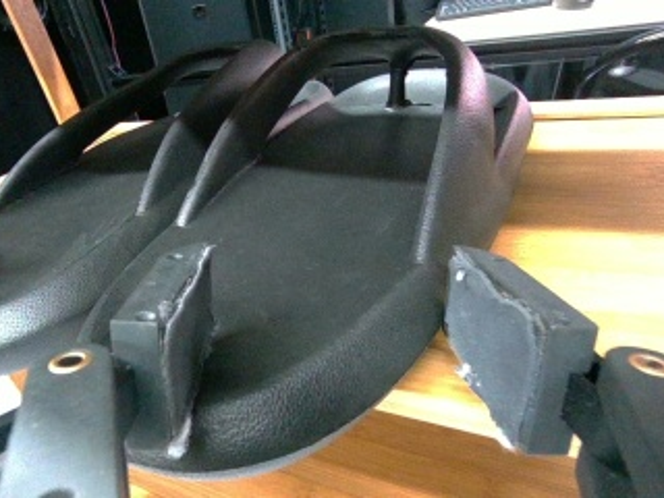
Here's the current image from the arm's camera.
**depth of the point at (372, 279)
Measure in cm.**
I'd estimate 10.5 centimetres.

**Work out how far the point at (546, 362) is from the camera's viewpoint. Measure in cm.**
Estimated at 7.2 centimetres.

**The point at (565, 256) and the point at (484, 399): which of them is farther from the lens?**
The point at (565, 256).

